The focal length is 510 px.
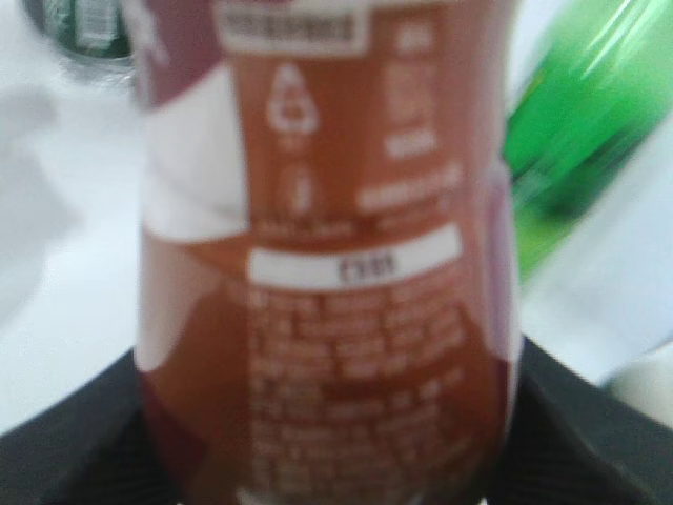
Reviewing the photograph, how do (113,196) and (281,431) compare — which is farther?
(113,196)

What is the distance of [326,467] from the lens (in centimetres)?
6.3

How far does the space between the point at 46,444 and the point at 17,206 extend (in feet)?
0.706

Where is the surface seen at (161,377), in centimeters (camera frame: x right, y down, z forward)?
(-2.5, 2.0, 7.2)

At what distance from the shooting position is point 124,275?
21.3 centimetres

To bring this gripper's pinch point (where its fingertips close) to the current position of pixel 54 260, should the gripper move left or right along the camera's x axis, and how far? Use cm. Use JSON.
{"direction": "left", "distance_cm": 11.9}

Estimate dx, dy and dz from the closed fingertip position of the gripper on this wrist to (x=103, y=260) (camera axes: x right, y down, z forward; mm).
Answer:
(-98, -14, 99)

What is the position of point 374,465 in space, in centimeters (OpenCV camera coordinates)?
(0.4, 2.9, 6.4)

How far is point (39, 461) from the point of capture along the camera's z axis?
2.49 inches

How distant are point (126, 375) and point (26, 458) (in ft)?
0.075

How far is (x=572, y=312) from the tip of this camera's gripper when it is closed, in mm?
126

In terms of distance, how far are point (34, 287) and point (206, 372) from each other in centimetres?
17.8

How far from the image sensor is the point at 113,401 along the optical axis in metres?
0.078

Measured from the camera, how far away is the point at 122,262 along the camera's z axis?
0.219m

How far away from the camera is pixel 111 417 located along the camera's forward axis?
0.074 meters

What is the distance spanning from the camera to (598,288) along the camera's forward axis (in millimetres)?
215

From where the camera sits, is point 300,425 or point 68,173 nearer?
point 300,425

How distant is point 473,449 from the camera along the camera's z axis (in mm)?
75

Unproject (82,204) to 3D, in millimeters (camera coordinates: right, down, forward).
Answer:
(-122, -14, 248)

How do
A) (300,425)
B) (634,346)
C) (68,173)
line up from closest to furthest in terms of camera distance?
1. (300,425)
2. (634,346)
3. (68,173)

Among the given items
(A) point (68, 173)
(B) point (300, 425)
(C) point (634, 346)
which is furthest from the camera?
(A) point (68, 173)

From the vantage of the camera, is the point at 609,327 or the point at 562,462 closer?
the point at 562,462

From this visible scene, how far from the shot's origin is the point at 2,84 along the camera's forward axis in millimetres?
326

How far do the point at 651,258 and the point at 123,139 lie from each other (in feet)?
0.901

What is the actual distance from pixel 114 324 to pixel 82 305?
0.71 inches

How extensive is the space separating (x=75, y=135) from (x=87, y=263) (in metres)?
0.111

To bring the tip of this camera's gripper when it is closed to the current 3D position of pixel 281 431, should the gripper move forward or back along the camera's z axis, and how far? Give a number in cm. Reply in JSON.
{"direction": "back", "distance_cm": 5.9}
